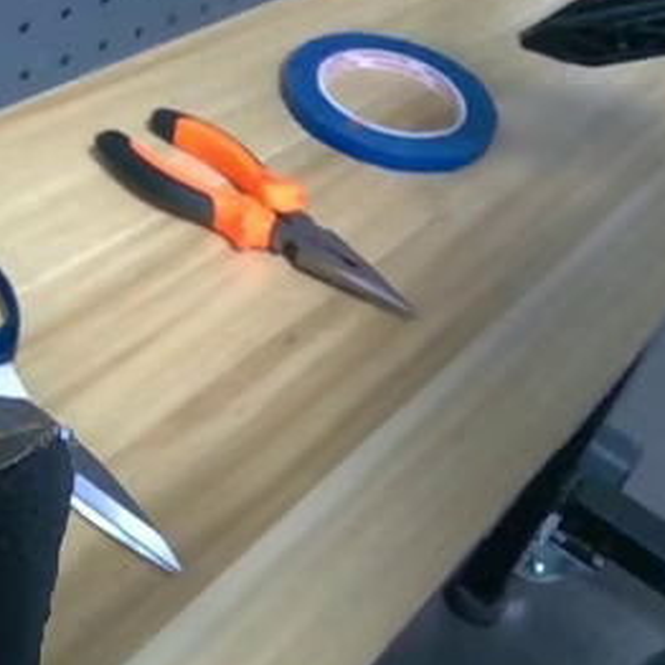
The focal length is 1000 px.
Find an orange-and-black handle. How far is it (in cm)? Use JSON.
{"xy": [138, 166], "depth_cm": 42.6}
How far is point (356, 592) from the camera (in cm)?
32.5
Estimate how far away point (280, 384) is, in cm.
37.9
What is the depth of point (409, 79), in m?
0.55
